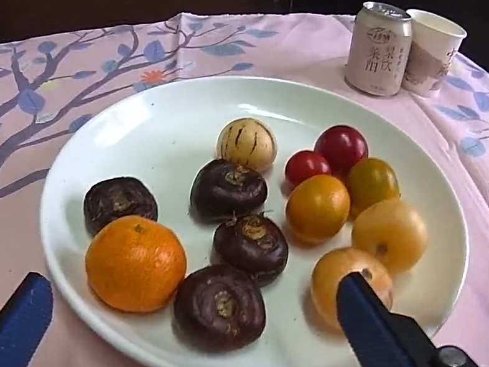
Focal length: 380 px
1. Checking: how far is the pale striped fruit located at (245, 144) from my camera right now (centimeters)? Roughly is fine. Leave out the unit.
24
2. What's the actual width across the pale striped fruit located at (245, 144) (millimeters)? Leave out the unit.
39
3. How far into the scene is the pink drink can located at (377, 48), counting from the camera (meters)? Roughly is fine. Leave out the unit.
0.34
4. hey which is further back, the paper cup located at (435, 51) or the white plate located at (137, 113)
paper cup
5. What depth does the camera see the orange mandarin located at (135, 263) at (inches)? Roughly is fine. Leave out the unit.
6
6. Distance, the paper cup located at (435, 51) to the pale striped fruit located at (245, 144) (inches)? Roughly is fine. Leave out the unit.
10
